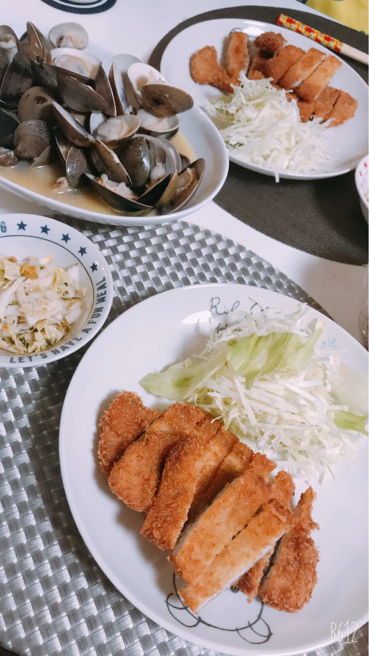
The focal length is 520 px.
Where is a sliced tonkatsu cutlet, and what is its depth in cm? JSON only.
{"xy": [185, 480], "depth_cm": 31.3}
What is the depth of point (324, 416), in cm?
37.7
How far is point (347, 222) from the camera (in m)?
0.53
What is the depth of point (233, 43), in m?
0.60
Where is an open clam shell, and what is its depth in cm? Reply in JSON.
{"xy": [120, 200], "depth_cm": 40.0}
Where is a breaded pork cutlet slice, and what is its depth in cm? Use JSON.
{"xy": [222, 521], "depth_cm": 30.4}
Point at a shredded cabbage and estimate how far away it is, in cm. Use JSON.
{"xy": [269, 129], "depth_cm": 54.5}
